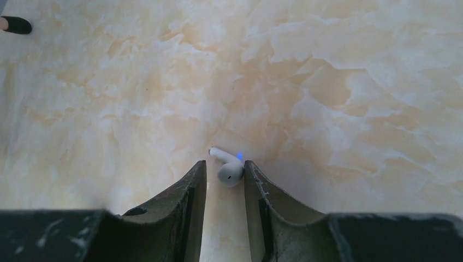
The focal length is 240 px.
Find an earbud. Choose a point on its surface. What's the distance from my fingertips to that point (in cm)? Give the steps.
Where the fingertips would meet: pixel (225, 165), depth ≈ 14.9 cm
Earbud: pixel (230, 172), depth ≈ 15.5 cm
Forward = object depth − fingertip depth = 15.5 − 14.9 = 0.6 cm
Right of the fingertips ≈ 0.3 cm
Down from the fingertips ≈ 0.5 cm
Total distance = √(forward² + right² + down²) = √(0.6² + 0.3² + 0.5²) = 0.8 cm
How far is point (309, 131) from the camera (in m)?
0.145
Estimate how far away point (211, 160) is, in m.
0.166
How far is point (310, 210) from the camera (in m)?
0.076
